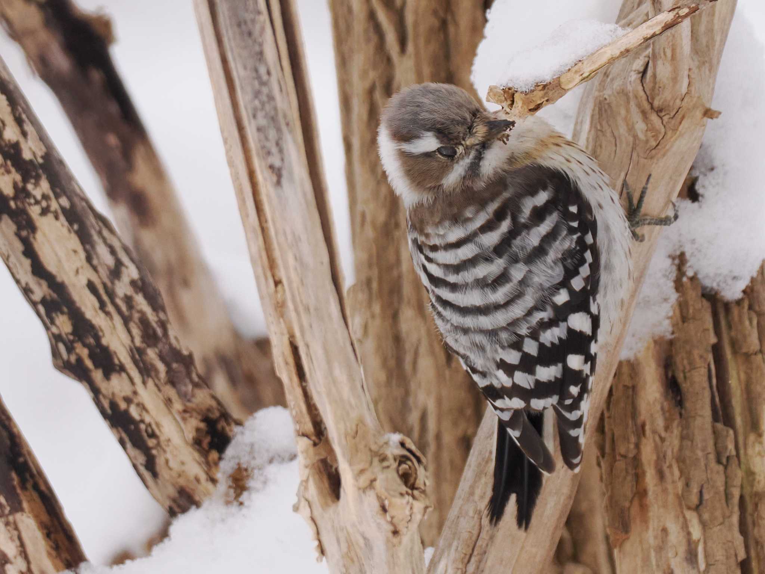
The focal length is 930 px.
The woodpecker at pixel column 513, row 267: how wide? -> about 6.5 centimetres
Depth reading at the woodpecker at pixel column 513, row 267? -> about 25.3 centimetres
